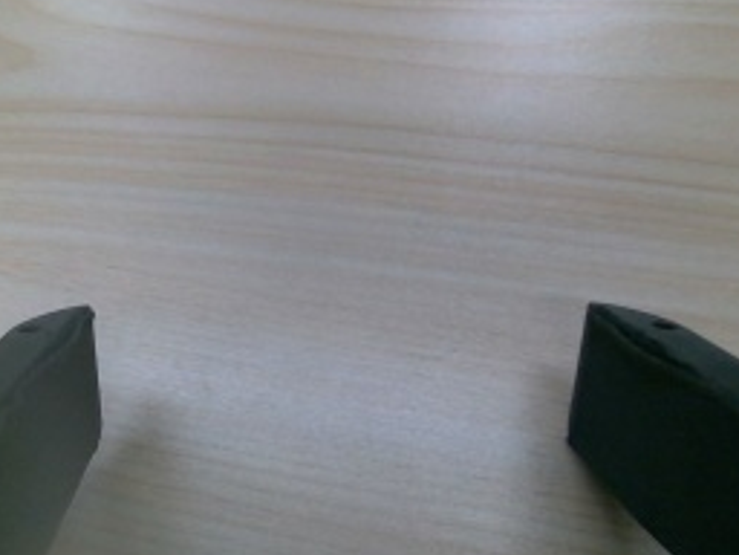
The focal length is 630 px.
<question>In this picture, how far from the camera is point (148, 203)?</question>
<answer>5.0 inches or so.</answer>
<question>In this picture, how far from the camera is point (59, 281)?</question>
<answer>4.6 inches or so.</answer>
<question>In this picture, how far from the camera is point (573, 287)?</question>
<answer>4.9 inches or so.</answer>
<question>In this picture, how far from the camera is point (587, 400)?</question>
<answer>3.6 inches or so.</answer>
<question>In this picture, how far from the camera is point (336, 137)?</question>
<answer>5.4 inches or so.</answer>
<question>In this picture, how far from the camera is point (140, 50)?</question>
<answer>5.8 inches or so.</answer>
